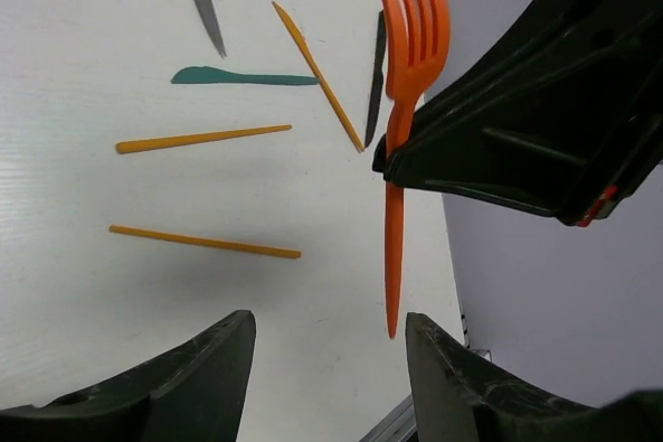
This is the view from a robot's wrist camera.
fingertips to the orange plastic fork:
93 millimetres
